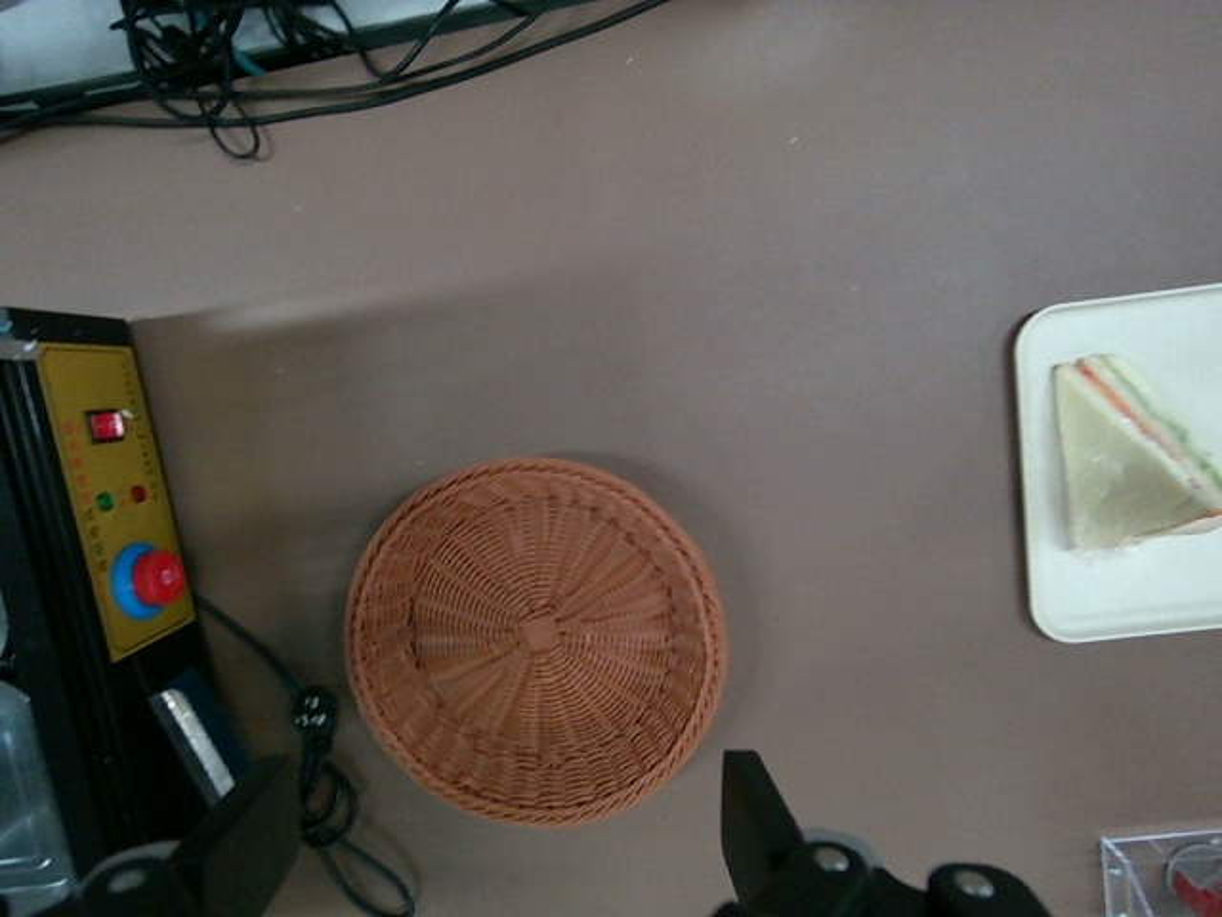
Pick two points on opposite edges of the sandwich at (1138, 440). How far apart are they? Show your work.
True size ≈ 13.1 cm
Edges: (1129, 367), (1150, 537)
Size in the image = √((1150 - 1129)² + (537 - 367)²) = 171 px
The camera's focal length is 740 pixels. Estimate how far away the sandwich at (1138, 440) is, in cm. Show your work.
Depth = focal length · true size / size in the image = 740 · 13.1 / 171 = 56.7 cm
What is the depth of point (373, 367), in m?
0.60
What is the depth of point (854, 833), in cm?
62.0
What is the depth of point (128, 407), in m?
0.58
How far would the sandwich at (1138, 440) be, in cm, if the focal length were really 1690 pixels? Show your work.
Depth = focal length · true size / size in the image = 1690 · 13.1 / 171 = 129.5 cm
